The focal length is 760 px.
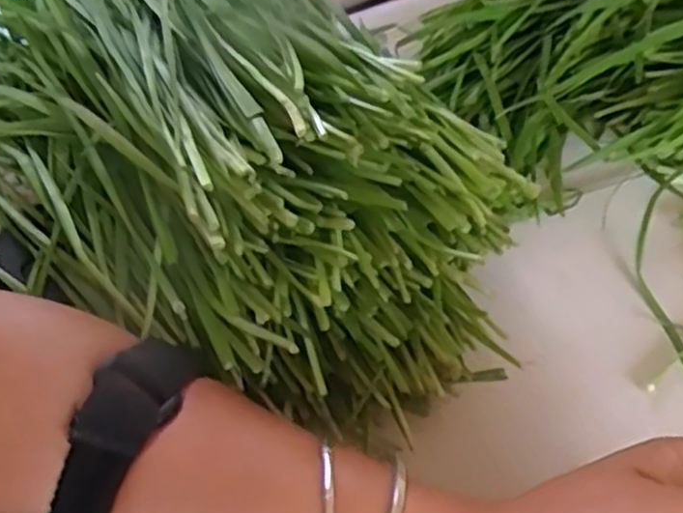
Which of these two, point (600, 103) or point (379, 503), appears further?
point (600, 103)

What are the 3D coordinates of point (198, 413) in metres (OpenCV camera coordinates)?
(-0.046, 0.051, 0.242)

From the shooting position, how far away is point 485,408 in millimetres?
330

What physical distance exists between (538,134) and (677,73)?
3.68 inches

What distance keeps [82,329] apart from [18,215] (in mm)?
117

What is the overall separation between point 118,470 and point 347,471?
7.0 cm

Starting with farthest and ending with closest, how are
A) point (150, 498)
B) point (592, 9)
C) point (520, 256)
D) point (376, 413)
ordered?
point (592, 9), point (520, 256), point (376, 413), point (150, 498)

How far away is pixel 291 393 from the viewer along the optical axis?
0.302 meters

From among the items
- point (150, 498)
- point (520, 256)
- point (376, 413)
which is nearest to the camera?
point (150, 498)

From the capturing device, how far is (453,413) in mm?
326

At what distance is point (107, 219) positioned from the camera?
0.329 m

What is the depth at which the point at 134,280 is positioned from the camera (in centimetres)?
31.7

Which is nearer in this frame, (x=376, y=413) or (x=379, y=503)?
(x=379, y=503)

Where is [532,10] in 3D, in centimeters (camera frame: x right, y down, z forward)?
(10.6, -13.7, 43.0)

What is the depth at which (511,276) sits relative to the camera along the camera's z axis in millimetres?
371

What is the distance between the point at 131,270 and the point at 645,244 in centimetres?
24.8

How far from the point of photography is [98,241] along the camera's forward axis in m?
0.325

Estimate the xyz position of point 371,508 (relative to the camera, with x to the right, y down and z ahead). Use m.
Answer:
(0.009, 0.075, 0.228)

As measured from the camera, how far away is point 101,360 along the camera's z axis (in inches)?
9.46

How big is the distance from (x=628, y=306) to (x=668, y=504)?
0.164 m

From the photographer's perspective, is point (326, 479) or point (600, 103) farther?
point (600, 103)

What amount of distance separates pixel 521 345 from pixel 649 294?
7.5 cm

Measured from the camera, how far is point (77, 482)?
222 millimetres
